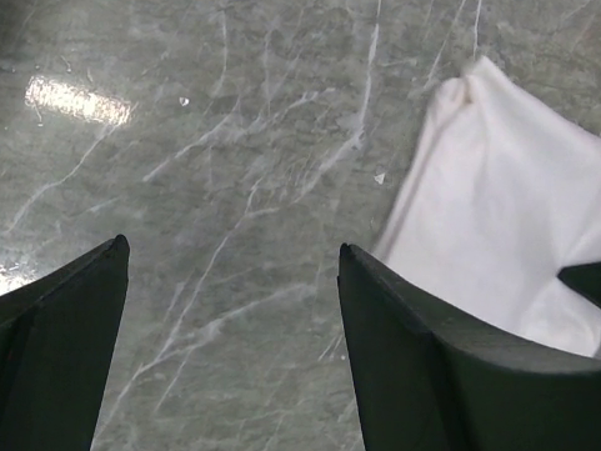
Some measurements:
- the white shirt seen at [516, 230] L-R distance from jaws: Right: 25.5cm.
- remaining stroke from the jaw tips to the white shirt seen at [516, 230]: 19.0cm.
